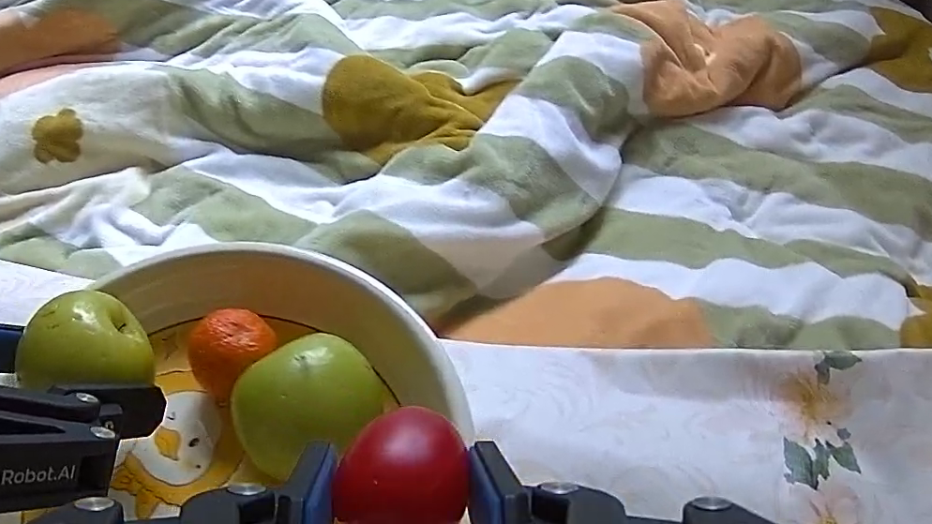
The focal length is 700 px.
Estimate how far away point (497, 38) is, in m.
0.72
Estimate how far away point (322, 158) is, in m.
0.64
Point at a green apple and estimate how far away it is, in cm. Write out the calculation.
Position in the image: (317, 386)
Edge pixels: (238, 437), (374, 369)
Apparent size = sqrt((374 - 238)^2 + (437 - 369)^2) = 152 px
Physical size: about 5.2 cm
Depth = focal length * physical size / apparent size = 700 * 5.2 / 152 = 23.9 cm
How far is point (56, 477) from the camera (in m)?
0.15
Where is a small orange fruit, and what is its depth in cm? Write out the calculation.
Position in the image: (228, 339)
Edge pixels: (196, 379), (256, 314)
Apparent size = sqrt((256 - 196)^2 + (379 - 314)^2) = 88 px
Physical size: about 3.4 cm
Depth = focal length * physical size / apparent size = 700 * 3.4 / 88 = 27.0 cm
